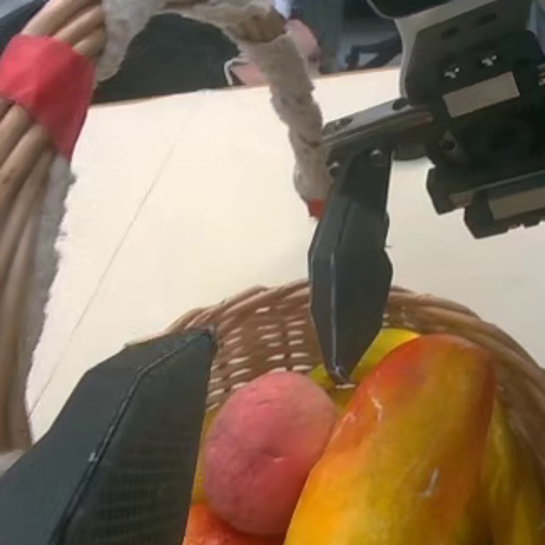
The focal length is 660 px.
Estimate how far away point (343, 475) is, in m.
0.19
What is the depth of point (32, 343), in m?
0.13
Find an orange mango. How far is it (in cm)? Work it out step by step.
Position in the image: (393, 478)
Edge pixels: (318, 463), (454, 531)
Apparent size = sqrt((454 - 318)^2 + (531 - 463)^2) = 152 px
Physical size ≈ 4.6 cm
Distance = focal length * physical size / apparent size = 660 * 4.6 / 152 = 20.0 cm
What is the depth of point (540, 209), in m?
0.19
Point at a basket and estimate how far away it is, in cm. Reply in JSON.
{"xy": [10, 178], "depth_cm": 12.5}
